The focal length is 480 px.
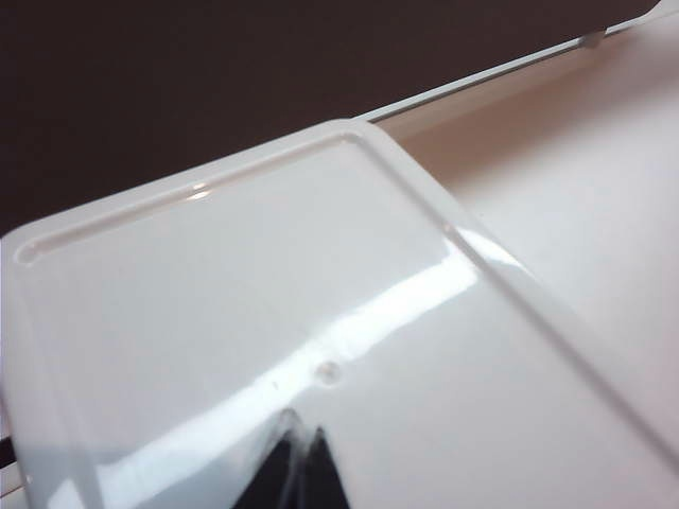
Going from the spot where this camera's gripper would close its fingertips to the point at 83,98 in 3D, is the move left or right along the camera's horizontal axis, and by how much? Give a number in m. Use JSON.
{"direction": "left", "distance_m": 0.128}

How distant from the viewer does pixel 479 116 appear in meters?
0.434

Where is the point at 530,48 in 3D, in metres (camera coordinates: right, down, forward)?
(0.169, -0.193, 0.449)

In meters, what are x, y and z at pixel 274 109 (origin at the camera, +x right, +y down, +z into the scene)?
(-0.052, -0.102, 0.337)

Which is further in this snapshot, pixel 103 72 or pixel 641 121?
pixel 641 121

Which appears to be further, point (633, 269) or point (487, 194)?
point (487, 194)

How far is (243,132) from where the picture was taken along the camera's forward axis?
0.337m

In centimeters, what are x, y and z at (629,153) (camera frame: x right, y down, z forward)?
(24.1, -8.8, 41.6)

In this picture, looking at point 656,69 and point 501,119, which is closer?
point 501,119

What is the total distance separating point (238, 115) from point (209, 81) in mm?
37

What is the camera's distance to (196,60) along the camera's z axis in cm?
27.0

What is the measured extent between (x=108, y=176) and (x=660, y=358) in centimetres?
35.7

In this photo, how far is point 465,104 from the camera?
1.453 feet

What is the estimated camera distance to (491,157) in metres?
0.401

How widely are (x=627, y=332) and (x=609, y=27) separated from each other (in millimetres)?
351

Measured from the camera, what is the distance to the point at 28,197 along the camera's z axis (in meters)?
0.278

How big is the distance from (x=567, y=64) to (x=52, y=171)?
1.552ft

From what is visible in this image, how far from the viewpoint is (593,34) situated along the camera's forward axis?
525 mm

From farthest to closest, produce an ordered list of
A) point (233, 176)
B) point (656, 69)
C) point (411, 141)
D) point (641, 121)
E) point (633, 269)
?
1. point (656, 69)
2. point (641, 121)
3. point (411, 141)
4. point (633, 269)
5. point (233, 176)

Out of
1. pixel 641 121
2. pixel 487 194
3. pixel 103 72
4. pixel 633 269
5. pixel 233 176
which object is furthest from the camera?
pixel 641 121

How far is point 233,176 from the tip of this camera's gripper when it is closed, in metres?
0.086

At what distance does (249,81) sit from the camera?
303 millimetres

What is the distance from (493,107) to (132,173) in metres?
0.315

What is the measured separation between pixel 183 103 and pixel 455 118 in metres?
0.243

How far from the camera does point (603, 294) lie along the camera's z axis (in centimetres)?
32.4

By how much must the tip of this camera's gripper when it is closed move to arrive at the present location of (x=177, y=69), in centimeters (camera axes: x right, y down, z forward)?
(-8.5, -14.1, 17.2)
